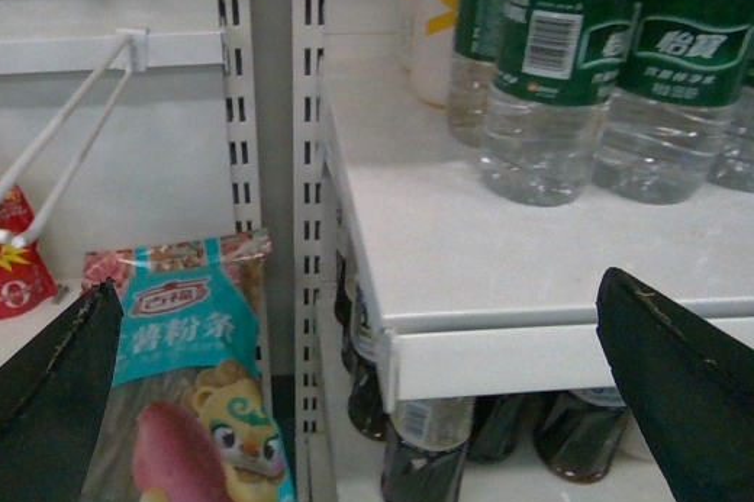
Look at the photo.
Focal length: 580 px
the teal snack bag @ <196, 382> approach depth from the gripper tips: 241mm.
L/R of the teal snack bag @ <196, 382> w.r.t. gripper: Left.
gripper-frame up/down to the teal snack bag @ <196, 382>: 302mm down.
